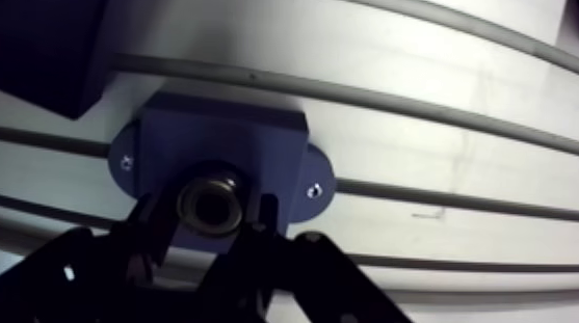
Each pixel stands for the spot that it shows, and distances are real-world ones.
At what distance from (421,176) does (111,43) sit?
0.570ft

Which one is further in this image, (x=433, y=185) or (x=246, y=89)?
(x=433, y=185)

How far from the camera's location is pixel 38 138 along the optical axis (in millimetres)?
198

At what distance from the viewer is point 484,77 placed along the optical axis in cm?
18.9

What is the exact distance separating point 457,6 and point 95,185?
0.217m

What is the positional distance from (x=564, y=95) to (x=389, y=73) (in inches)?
4.58

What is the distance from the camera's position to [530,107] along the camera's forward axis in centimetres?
19.7

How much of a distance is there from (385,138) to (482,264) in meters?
0.132

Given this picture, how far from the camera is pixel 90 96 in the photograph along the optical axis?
16.2 centimetres

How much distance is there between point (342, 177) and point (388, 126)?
0.120ft

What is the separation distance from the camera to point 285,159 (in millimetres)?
179

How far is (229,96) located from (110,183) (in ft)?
0.284

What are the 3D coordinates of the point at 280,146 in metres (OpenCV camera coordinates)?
(-0.004, -0.006, 0.176)

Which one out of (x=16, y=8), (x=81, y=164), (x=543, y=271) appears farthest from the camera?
(x=543, y=271)

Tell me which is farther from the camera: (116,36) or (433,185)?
(433,185)

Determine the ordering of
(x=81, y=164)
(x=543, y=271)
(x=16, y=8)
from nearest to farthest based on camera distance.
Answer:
(x=16, y=8) → (x=81, y=164) → (x=543, y=271)

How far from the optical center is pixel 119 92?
0.186m

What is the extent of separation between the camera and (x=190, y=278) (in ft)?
0.777

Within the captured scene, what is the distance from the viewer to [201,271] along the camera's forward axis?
0.786 feet

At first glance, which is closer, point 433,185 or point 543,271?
point 433,185

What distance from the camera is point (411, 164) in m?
0.210

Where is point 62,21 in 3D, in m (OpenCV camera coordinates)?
(-0.109, -0.068, 0.161)

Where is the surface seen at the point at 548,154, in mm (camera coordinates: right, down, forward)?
(162, -4, 212)
